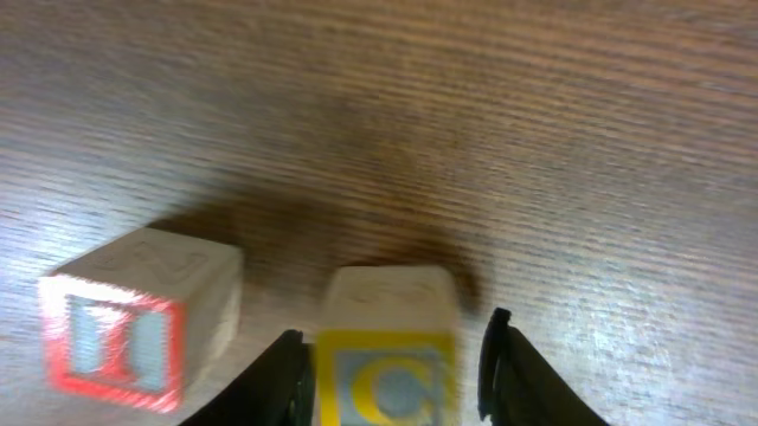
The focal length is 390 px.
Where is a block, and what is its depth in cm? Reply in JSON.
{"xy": [140, 301], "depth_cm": 7.9}
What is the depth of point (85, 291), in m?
0.079
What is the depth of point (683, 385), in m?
0.108
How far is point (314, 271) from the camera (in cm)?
10.7
